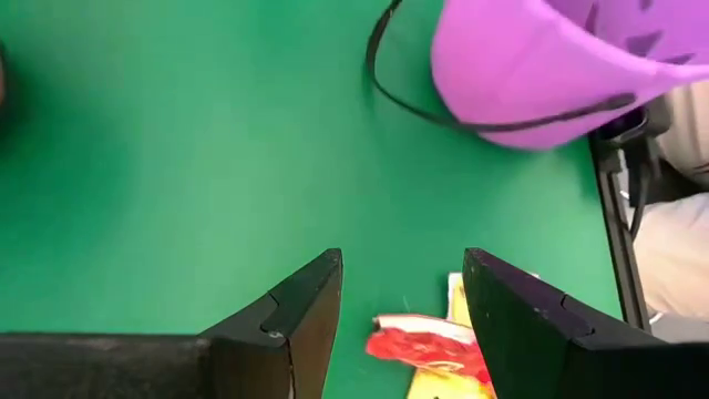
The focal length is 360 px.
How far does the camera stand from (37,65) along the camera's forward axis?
0.856 feet

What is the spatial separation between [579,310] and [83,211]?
0.283 m

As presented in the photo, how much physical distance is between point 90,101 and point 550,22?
1.000 feet

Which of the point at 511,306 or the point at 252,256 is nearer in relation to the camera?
the point at 511,306

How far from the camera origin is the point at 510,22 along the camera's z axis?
7.79 inches

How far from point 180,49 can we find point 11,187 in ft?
0.495

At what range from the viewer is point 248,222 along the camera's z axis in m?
0.254

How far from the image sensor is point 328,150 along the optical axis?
0.925 feet

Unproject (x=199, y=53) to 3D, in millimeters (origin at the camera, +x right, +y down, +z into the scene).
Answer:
(-127, -121, 288)

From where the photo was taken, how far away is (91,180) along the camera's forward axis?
9.61 inches

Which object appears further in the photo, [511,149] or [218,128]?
[511,149]

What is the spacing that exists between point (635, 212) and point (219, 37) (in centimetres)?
38.2

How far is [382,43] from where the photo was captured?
32.3cm

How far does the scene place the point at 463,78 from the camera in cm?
25.8

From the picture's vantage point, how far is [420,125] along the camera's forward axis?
30.4 centimetres

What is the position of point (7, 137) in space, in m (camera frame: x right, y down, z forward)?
(-0.239, -0.045, 0.243)

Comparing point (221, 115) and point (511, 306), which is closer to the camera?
point (511, 306)

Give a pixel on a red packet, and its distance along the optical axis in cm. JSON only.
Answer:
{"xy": [427, 344], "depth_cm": 23.2}
